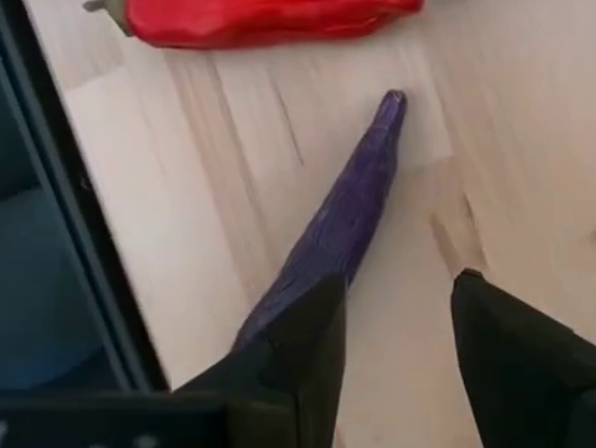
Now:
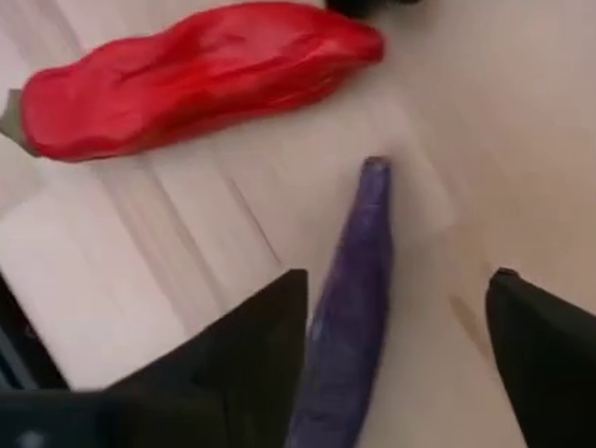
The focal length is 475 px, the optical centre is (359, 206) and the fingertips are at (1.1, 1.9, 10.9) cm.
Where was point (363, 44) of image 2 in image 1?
out of view
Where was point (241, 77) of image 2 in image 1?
[307, 3]
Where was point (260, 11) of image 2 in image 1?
out of view
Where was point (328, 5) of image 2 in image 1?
out of view
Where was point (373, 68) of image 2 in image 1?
[409, 18]
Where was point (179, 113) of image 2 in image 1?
[252, 23]
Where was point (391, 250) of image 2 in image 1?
[394, 165]
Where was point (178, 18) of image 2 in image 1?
out of view
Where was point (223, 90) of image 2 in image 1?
[291, 10]
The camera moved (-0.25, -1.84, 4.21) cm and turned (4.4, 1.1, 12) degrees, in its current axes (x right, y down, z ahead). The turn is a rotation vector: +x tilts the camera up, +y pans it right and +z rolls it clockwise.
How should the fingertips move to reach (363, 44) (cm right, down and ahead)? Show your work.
In image 1: out of view, so can't triangulate
Depth by eye ≈ 13.5 cm
Right of the camera = (x − centre x) × depth ÷ focal length = (363 − 359) × 13.5 ÷ 475 = 0.1 cm
Down from the camera = (y − centre y) × depth ÷ focal length = (44 − 206) × 13.5 ÷ 475 = -4.6 cm
From the fingertips = (right, down, depth) − fingertips = (0.1, -4.6, 13.5) − (1.1, 1.9, 10.9) = (-1.0, -6.5, 2.6) cm
Would closing now pinch that exact spot? no
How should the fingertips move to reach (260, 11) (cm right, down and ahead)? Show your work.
In image 1: out of view, so can't triangulate
Depth by eye ≈ 13.7 cm
Right of the camera = (x − centre x) × depth ÷ focal length = (260 − 359) × 13.7 ÷ 475 = -2.9 cm
Down from the camera = (y − centre y) × depth ÷ focal length = (11 − 206) × 13.7 ÷ 475 = -5.6 cm
From the fingertips = (right, down, depth) − fingertips = (-2.9, -5.6, 13.7) − (1.1, 1.9, 10.9) = (-4.0, -7.5, 2.8) cm
Would closing now pinch that exact spot? no
